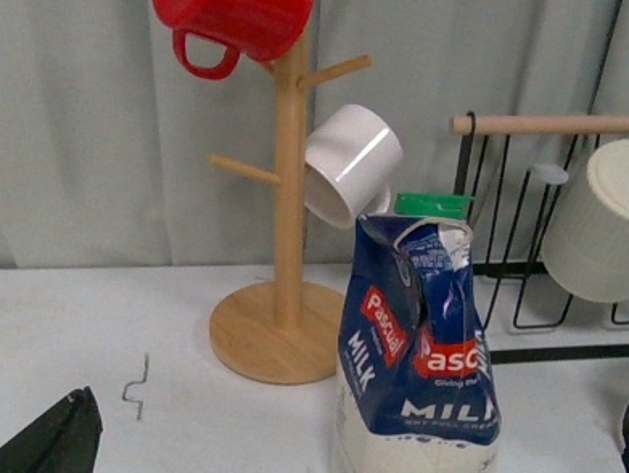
lens-to-spot at pixel x=86, y=237 distance - 57.2cm.
camera distance difference the spot at pixel x=147, y=369 vs the spot at pixel x=459, y=448 - 18.3cm.
closer one (the spot at pixel x=238, y=232, the spot at pixel x=374, y=115) - The spot at pixel x=374, y=115.
camera range to the spot at pixel x=214, y=185 - 54.5cm.
viewer distance to the spot at pixel x=494, y=24 - 50.4cm.
point-to-point distance the spot at pixel x=374, y=115–the spot at pixel x=494, y=24 - 12.4cm.
